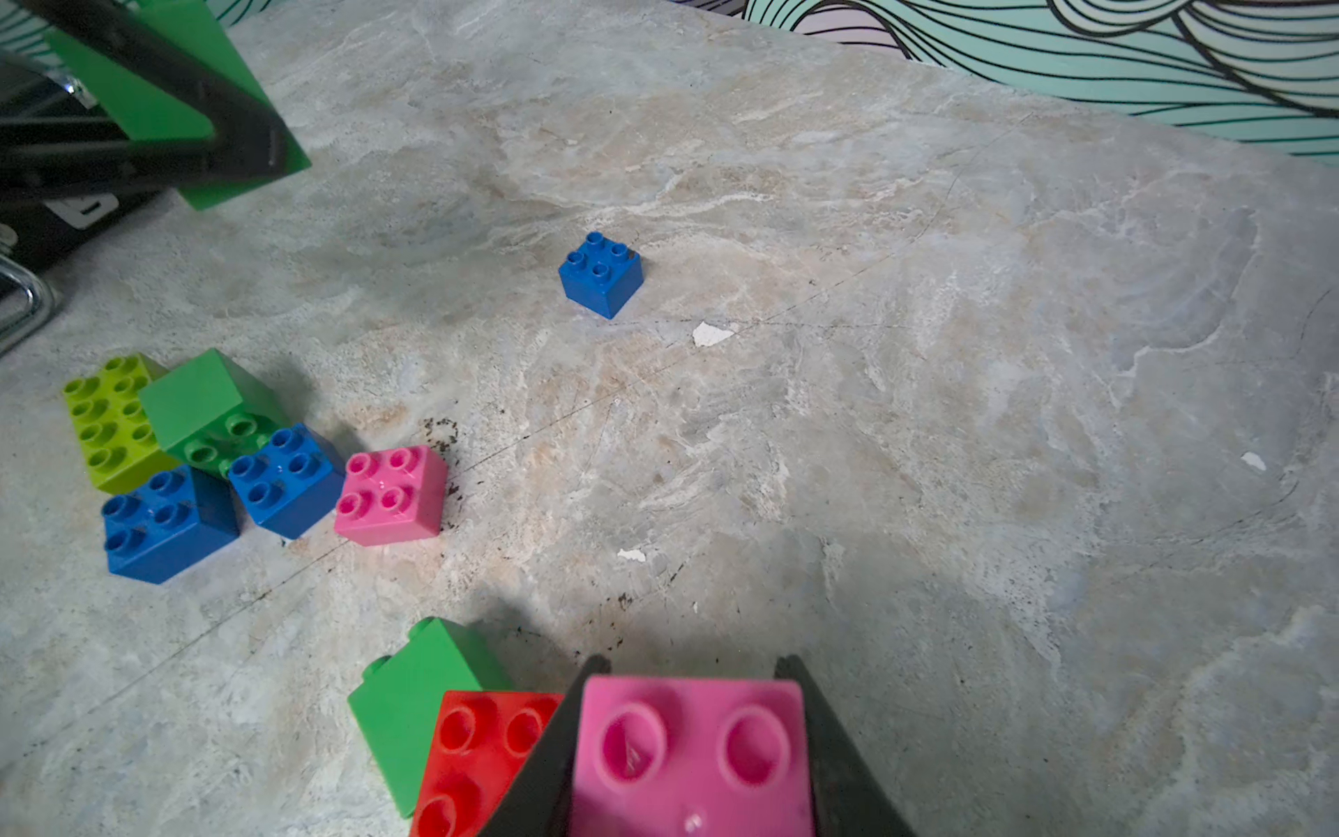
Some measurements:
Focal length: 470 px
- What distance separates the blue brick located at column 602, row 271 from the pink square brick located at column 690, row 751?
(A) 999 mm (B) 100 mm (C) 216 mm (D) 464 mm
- C
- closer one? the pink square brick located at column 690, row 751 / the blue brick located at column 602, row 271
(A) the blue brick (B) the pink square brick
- B
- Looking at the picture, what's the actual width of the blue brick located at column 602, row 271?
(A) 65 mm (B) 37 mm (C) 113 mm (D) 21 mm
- B
